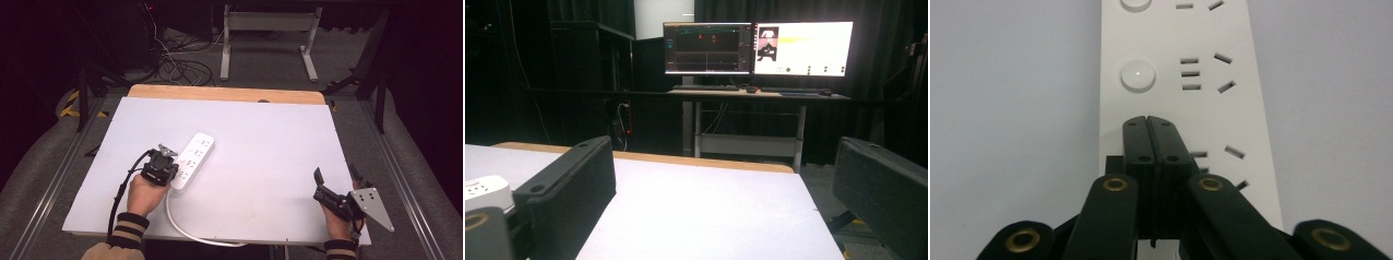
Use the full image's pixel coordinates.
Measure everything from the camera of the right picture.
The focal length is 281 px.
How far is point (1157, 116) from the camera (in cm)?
11.3
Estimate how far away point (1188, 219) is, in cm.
7.8
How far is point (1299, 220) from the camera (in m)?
0.129
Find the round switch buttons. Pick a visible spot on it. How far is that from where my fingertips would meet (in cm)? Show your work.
Where the fingertips would meet: at (1151, 159), depth ~ 11.2 cm
Round switch buttons: at (1139, 73), depth ~ 12.1 cm
Ahead = object depth - fingertip depth = 12.1 - 11.2 = 0.9 cm
Right of the fingertips ~ -0.4 cm
Down from the fingertips ~ -3.7 cm
Straight-line distance = sqrt(ahead**2 + right**2 + down**2) = sqrt(0.9**2 + (-0.4)**2 + (-3.7)**2) = 3.8 cm
